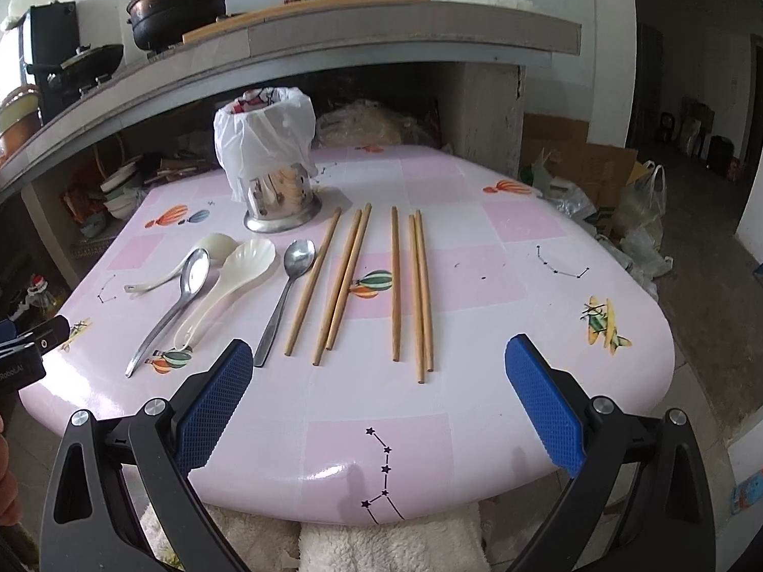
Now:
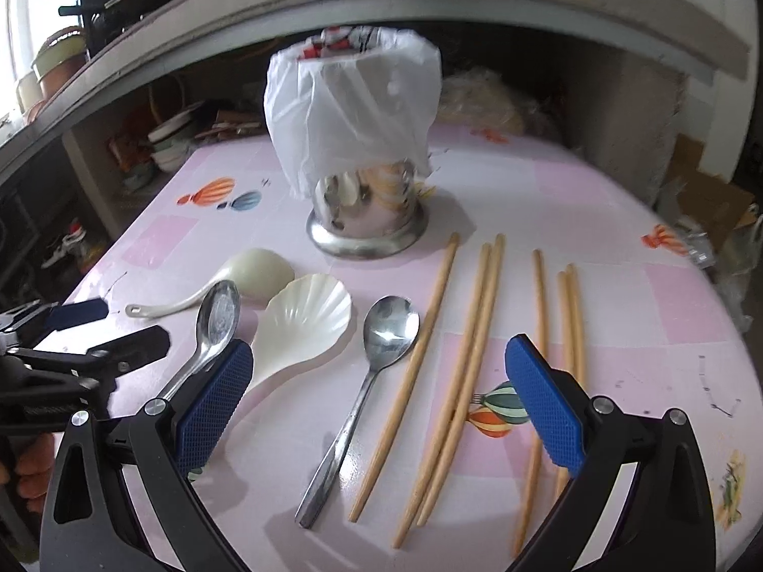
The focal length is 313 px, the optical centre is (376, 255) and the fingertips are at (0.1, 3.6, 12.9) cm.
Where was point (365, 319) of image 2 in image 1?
[284, 255]
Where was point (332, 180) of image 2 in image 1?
[257, 186]
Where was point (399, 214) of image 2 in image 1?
[302, 204]
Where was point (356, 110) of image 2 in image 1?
[266, 138]
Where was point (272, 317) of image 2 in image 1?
[229, 266]
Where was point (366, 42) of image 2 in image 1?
[271, 97]
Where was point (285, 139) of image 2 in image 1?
[229, 159]
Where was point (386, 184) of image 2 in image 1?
[291, 190]
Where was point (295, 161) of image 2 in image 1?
[235, 172]
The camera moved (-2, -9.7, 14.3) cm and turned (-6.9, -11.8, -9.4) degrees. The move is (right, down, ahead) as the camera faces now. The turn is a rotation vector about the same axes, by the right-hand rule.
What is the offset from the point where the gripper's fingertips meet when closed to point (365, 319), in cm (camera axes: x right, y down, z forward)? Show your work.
In image 1: (284, 255)
Lens distortion: small
With the camera's turn undone = (284, 255) rotated by (6.9, 11.8, 9.4) degrees = (354, 208)
Parallax in y = 208 − 319 = -111 px
Pixels from centre = 208 − 255 = -47 px
Depth = (focal length × move down − pixels from centre × move ahead) / parallax = (313 × (-9.7) − (-47) × 14.3) / (-111) = (-3036.1 − (-672.1)) / (-111) = -2364 / (-111) = 21.3 cm
Right of the camera = (x − centre x) × depth / focal length = (365 − 376) × 21.3 / 313 = -0.7 cm
Down from the camera = (y − centre y) × depth / focal length = (319 − 255) × 21.3 / 313 = 4.4 cm
From the fingertips = (right, down, depth) − fingertips = (-0.7, 4.4, 21.3) − (0.1, 3.6, 12.9) = (-0.8, 0.8, 8.4) cm
Would closing now pinch that exact spot? no
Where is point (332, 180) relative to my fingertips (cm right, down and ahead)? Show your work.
In image 1: (257, 186)
Lens distortion: too large to triangulate
Depth ≈ 23.2 cm
Right of the camera ≈ -3.4 cm
Down from the camera ≈ -5.7 cm
From the fingertips = (right, down, depth) − fingertips = (-3.4, -5.7, 23.2) − (0.1, 3.6, 12.9) = (-3.5, -9.3, 10.3) cm
Would closing now pinch that exact spot? no
